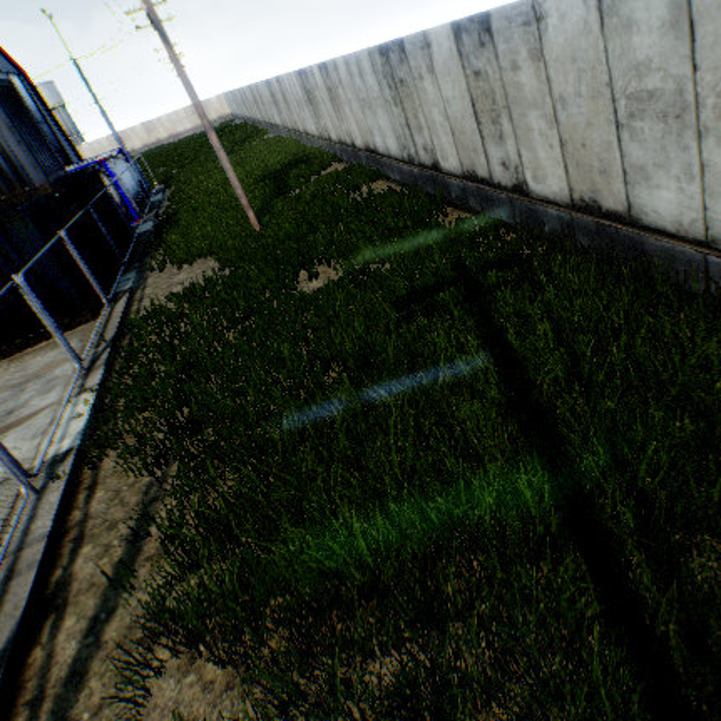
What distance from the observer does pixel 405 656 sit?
4.29m

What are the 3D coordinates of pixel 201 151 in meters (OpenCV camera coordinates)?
(-13.59, -18.17, 45.88)

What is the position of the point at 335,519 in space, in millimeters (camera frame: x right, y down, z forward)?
(-218, 1503, 5417)

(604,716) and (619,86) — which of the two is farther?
(619,86)

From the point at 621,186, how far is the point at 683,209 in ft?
3.24

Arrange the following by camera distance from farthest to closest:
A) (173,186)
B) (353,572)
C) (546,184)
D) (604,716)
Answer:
(173,186), (546,184), (353,572), (604,716)

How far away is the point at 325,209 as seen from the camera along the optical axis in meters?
14.8

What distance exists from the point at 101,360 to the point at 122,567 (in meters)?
6.68

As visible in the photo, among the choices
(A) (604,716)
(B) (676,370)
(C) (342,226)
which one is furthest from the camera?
(C) (342,226)

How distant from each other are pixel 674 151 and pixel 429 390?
3820 mm

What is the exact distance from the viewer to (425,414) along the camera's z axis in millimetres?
6014

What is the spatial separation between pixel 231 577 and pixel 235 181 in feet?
41.0

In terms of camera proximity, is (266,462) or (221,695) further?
(266,462)

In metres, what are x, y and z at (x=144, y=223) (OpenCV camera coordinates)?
(-9.43, -6.16, 24.06)

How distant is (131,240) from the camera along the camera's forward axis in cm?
2065

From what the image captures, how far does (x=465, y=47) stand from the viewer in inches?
324

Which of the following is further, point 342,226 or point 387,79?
point 342,226

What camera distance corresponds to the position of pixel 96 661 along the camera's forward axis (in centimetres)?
546

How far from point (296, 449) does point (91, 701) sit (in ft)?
8.76

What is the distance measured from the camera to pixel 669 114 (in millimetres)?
5120

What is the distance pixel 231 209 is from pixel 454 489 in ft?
54.0

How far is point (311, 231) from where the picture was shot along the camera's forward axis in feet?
43.1

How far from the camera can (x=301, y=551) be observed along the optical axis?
4.95 meters
